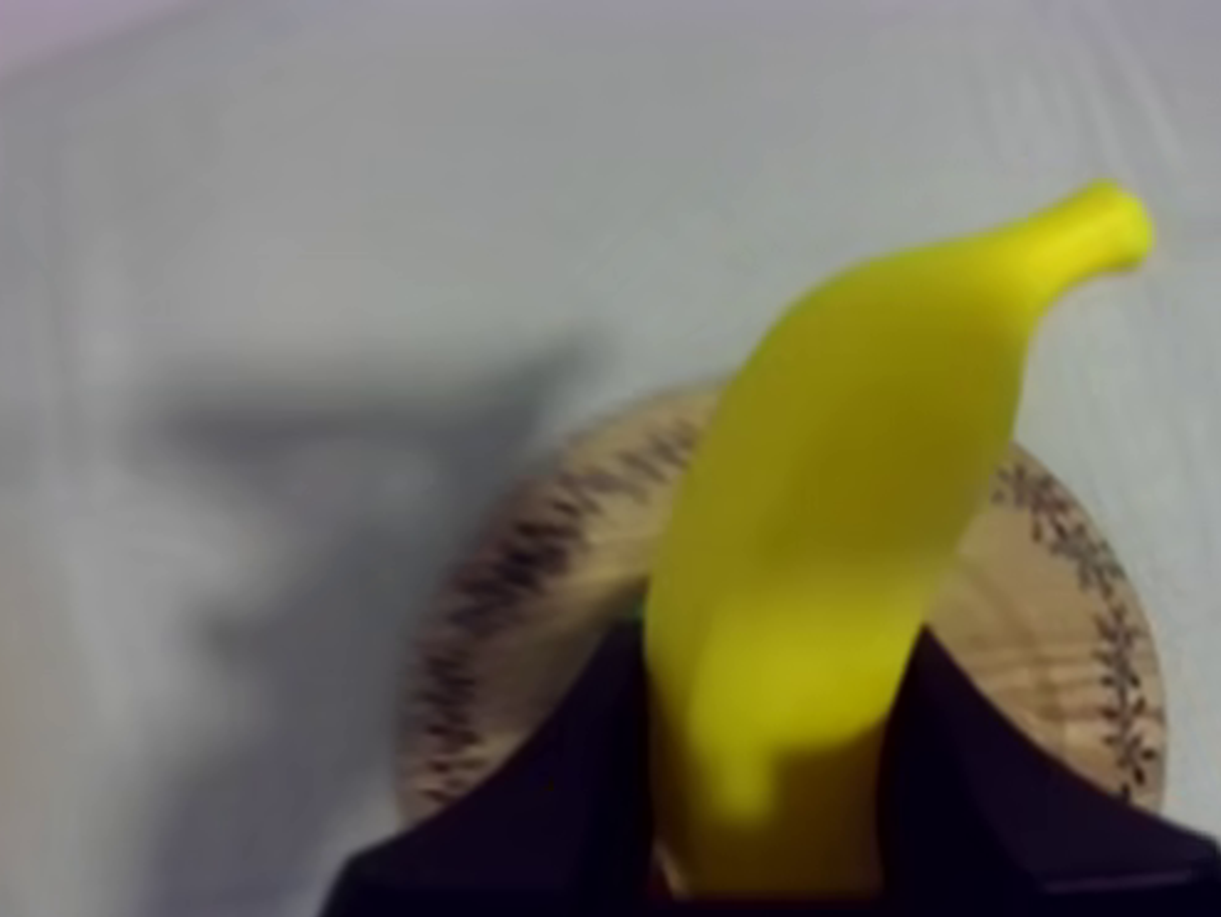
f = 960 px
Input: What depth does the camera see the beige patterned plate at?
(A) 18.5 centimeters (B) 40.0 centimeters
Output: B
